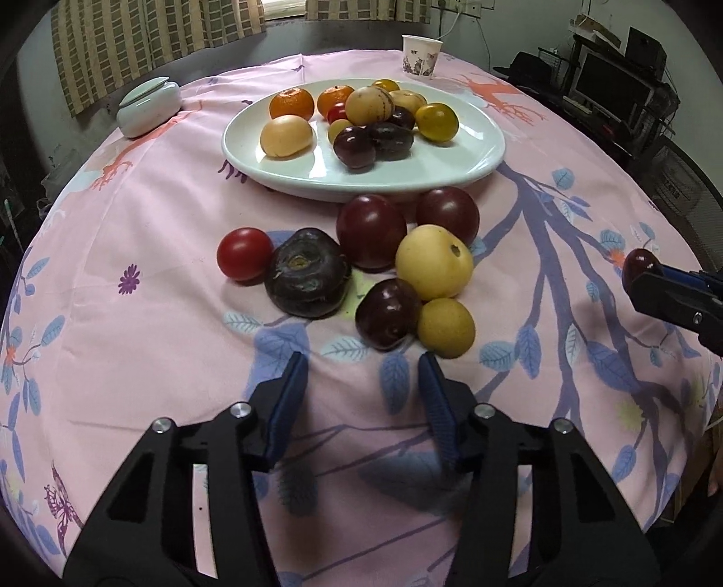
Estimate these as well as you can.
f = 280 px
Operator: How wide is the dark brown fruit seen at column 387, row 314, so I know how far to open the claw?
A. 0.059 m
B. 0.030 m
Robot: B
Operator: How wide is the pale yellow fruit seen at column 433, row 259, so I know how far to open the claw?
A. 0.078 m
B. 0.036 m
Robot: B
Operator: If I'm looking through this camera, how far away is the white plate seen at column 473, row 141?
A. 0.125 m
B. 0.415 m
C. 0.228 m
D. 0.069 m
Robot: C
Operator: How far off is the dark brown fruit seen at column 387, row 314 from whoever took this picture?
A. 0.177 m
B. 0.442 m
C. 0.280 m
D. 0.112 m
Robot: D
